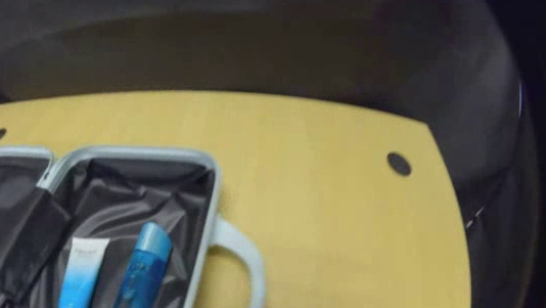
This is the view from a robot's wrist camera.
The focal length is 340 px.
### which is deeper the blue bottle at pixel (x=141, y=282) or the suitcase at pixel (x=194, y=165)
suitcase

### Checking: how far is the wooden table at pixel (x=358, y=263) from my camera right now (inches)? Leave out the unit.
15.6

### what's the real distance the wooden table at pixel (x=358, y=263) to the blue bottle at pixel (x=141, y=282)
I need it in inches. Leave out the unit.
10.4

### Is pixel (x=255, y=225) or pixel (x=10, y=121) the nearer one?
pixel (x=255, y=225)

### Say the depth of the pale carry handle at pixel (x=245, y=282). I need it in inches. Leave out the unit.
14.4

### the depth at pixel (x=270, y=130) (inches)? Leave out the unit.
22.6

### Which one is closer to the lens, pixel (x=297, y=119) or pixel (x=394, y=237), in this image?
pixel (x=394, y=237)

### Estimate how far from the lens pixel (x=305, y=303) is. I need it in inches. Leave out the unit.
13.9

